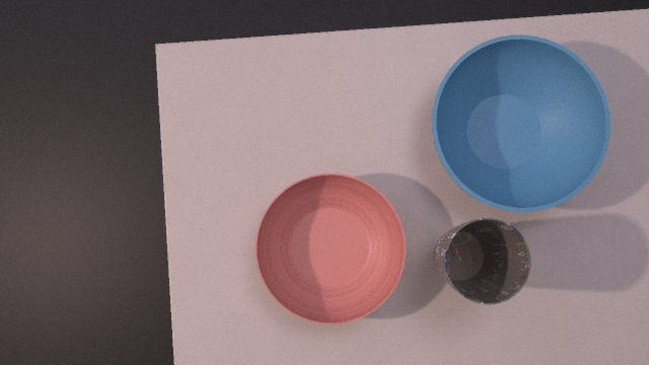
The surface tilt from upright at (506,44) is 17 deg.
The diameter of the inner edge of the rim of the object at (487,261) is 82 mm.
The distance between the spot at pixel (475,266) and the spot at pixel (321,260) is 181 mm.
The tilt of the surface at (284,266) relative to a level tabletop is 35 deg.
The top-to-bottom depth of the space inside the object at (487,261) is 128 mm.
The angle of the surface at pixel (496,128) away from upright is 90 deg.
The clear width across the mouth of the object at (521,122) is 187 mm.
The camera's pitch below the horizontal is 86 deg.
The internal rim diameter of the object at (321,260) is 163 mm.
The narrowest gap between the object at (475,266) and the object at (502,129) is 21 mm.
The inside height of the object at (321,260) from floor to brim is 51 mm.
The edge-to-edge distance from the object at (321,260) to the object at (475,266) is 34 mm.
